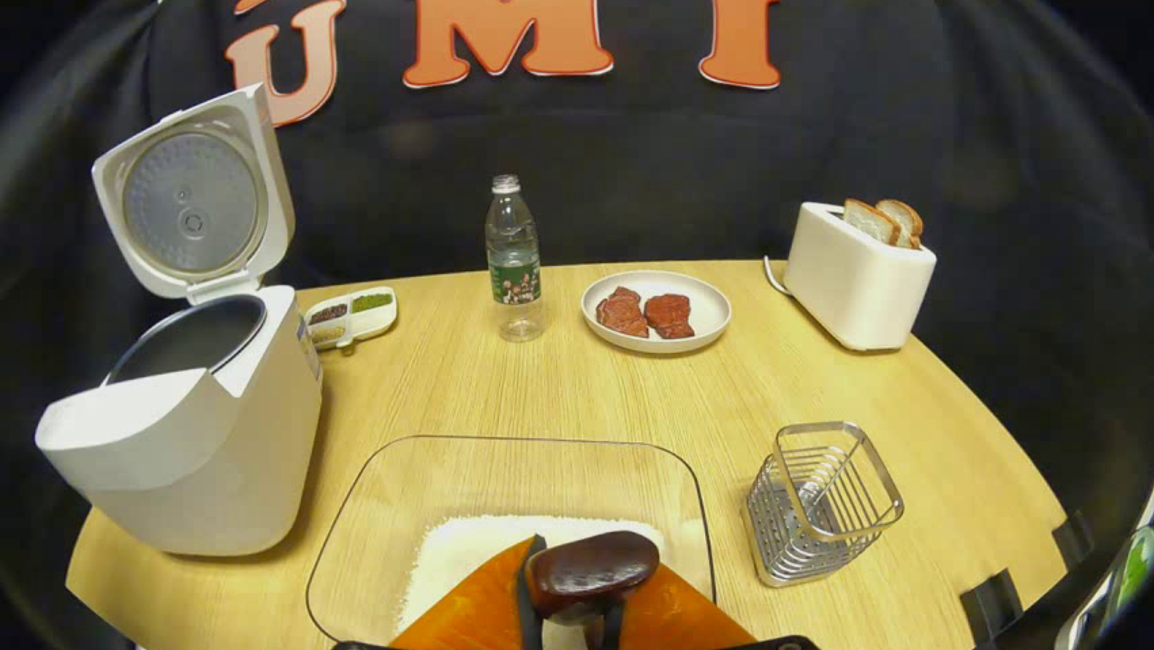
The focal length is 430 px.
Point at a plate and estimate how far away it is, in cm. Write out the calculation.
Pixel: (709, 307)
Opposite edges: (582, 312), (730, 312)
Apparent span = 730 − 582 = 148 px
Real span ≈ 20.2 cm
Depth = focal length × real span ÷ apparent span = 430 × 20.2 ÷ 148 = 58.7 cm
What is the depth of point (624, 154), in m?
0.683
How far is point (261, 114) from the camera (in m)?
0.257
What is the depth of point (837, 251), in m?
0.467
